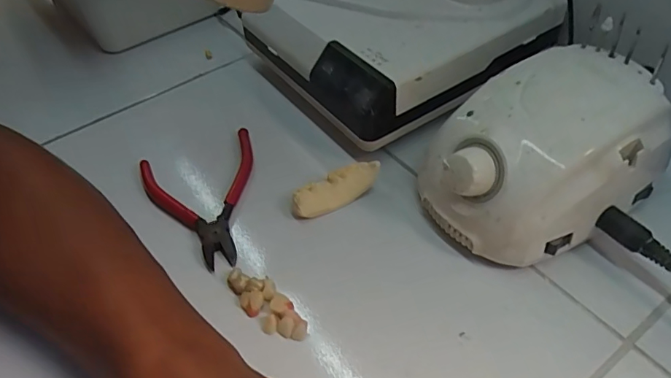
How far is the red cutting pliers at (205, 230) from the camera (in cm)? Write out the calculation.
Edge pixels: (237, 132), (236, 262)
Physical size across the line of sight ≈ 9.2 cm
Size in the image = sqrt((237 - 236)^2 + (262 - 132)^2) = 130 px
Focal length ≈ 490 px
Distance from the camera = focal length * physical size / size in the image = 490 * 9.2 / 130 = 34.7 cm
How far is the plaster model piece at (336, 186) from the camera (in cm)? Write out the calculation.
Edge pixels: (292, 210), (380, 168)
Physical size across the line of sight ≈ 6.9 cm
Size in the image = sqrt((380 - 292)^2 + (210 - 168)^2) = 98 px
Distance from the camera = focal length * physical size / size in the image = 490 * 6.9 / 98 = 34.5 cm
